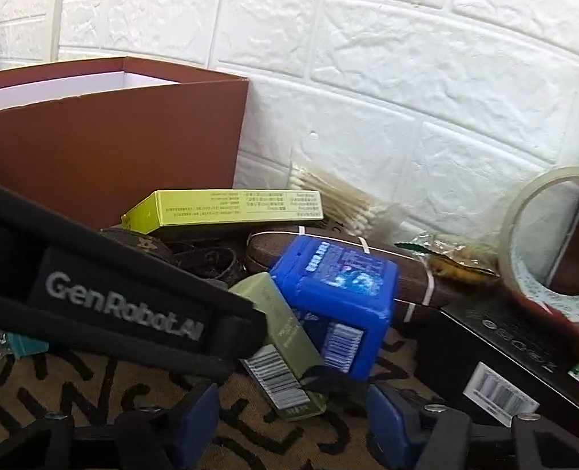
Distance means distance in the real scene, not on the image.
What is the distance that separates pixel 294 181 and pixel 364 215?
5.8 cm

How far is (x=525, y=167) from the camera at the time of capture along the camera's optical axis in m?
0.248

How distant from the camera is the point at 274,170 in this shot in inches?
14.39

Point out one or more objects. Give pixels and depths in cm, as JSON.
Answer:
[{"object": "patterned cloth", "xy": [100, 396], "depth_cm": 16.5}, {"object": "olive box", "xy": [284, 351], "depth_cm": 16.9}]

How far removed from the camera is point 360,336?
18.0cm

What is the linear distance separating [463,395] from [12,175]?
268mm

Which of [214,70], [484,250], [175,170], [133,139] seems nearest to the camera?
[484,250]

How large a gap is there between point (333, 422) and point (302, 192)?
0.159 m

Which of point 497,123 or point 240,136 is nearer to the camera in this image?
point 497,123

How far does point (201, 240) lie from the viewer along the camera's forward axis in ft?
0.812

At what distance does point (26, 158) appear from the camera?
20.7 cm

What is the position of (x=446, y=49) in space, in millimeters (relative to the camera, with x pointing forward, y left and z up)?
(257, -104, 128)

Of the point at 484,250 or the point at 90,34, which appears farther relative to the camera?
the point at 90,34

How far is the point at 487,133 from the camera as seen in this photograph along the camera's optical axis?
0.257m

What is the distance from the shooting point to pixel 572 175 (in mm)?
181

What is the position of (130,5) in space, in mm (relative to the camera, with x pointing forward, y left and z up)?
(415, 179, 267)

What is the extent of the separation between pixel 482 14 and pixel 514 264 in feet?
0.538

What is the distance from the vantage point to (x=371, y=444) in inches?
6.59
